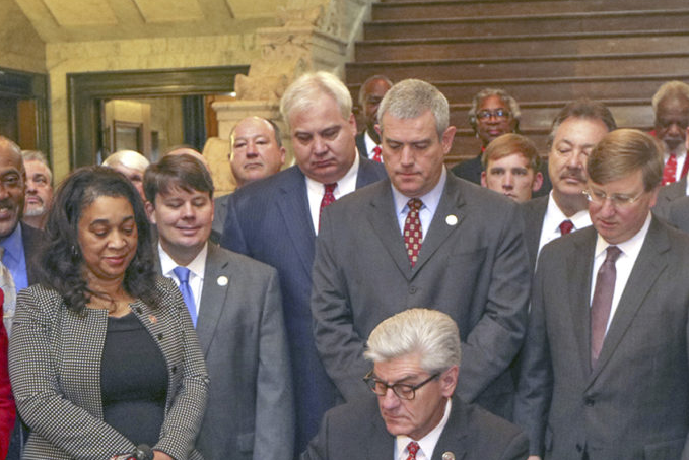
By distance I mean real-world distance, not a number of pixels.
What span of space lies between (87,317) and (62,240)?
0.88 ft

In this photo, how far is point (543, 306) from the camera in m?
4.33

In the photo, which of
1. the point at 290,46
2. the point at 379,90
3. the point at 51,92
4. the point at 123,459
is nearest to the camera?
the point at 123,459

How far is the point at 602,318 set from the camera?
4191 mm

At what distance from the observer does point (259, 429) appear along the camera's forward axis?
4452mm

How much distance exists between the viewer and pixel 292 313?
4836 millimetres

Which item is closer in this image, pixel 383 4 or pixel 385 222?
pixel 385 222

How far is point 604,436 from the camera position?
4078 mm

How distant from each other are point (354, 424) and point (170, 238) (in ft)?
3.94

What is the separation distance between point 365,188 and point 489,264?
52cm

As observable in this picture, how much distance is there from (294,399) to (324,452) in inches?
39.0

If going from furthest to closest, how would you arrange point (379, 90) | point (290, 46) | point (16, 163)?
point (290, 46), point (379, 90), point (16, 163)

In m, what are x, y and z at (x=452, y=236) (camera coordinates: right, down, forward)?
(0.36, 0.02, 4.43)

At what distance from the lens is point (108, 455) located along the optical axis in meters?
3.83

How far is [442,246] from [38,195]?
2.44 m

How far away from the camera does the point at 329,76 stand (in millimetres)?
4882

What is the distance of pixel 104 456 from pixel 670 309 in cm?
178

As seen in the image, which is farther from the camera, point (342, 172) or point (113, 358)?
point (342, 172)

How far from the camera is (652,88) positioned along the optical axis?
1106 cm

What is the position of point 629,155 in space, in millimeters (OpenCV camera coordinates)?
(889, -231, 4099)

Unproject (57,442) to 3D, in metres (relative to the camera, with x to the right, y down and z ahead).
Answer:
(-0.84, 0.62, 3.91)

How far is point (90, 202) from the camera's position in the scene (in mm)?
4099

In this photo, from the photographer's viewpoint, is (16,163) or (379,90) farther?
(379,90)
